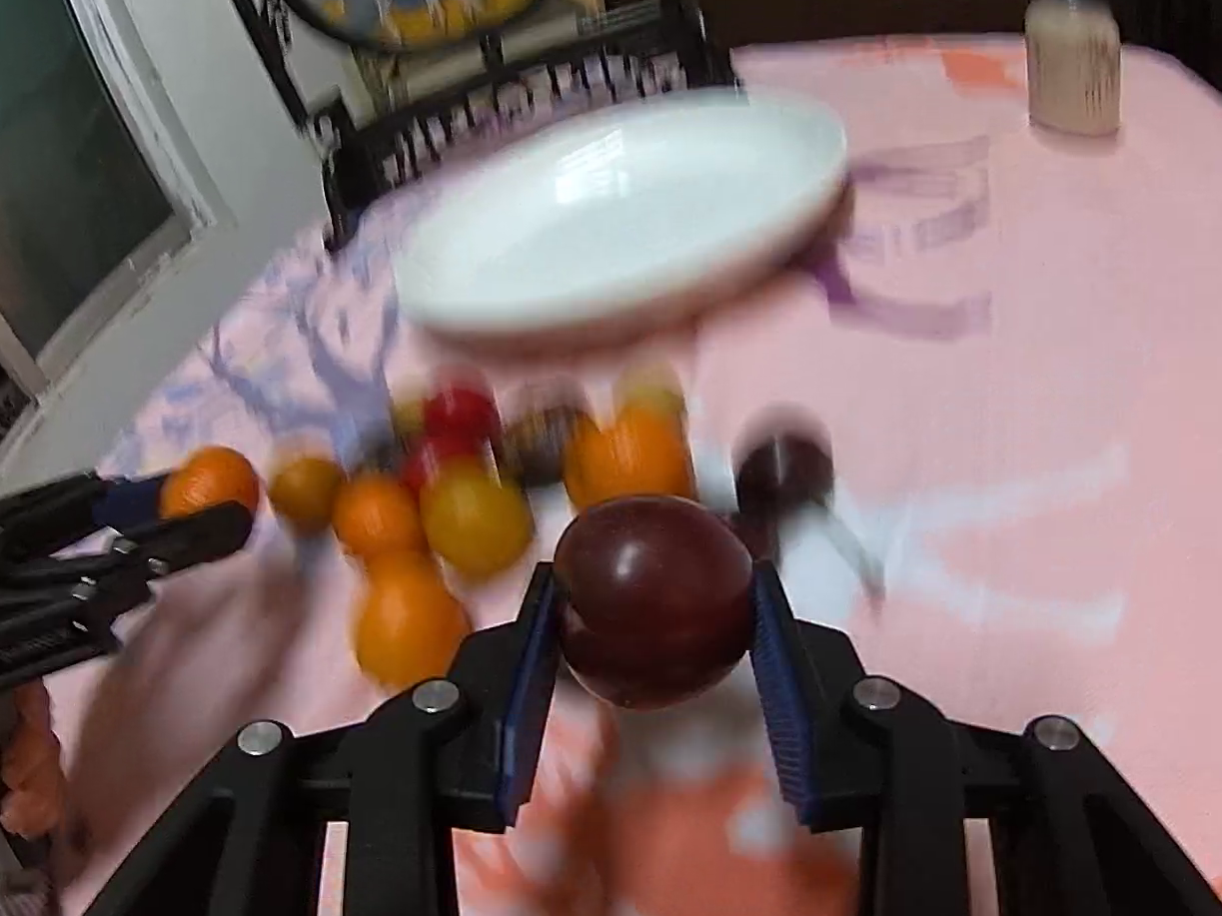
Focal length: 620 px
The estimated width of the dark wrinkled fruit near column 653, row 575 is 0.034 m.
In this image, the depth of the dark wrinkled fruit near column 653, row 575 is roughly 0.103 m.
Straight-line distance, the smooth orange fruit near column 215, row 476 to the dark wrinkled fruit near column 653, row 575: 0.172 m.
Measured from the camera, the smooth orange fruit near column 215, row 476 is 0.175 m away.
